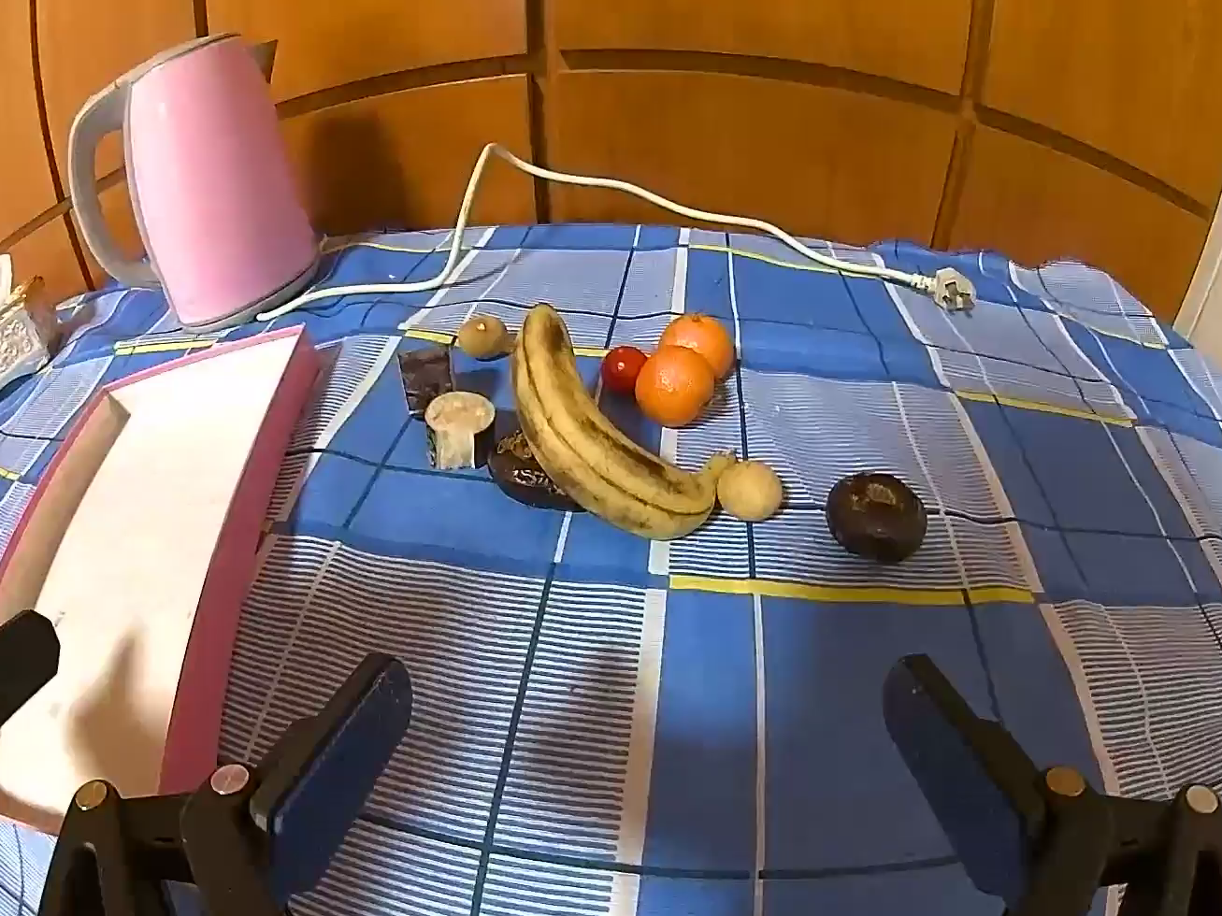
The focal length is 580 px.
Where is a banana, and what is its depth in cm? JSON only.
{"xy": [588, 455], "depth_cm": 20.7}
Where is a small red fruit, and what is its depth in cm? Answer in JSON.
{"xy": [624, 363], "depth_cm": 29.2}
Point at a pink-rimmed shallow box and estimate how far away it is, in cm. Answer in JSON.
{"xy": [188, 447], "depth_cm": 25.9}
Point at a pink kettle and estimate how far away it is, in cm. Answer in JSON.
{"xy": [224, 228], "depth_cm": 31.2}
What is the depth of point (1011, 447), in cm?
28.2
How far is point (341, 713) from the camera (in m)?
0.079
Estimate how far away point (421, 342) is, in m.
0.324
